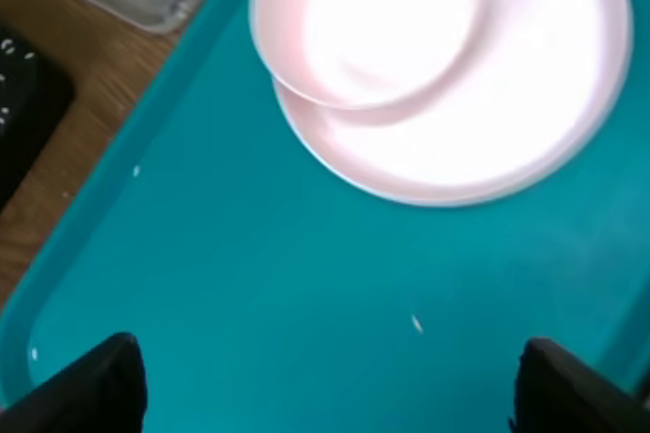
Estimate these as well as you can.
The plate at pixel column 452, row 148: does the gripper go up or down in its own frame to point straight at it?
down

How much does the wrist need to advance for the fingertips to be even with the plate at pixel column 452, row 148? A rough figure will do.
approximately 22 cm

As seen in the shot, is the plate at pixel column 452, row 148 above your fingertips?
yes

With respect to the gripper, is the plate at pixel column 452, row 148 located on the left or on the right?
right

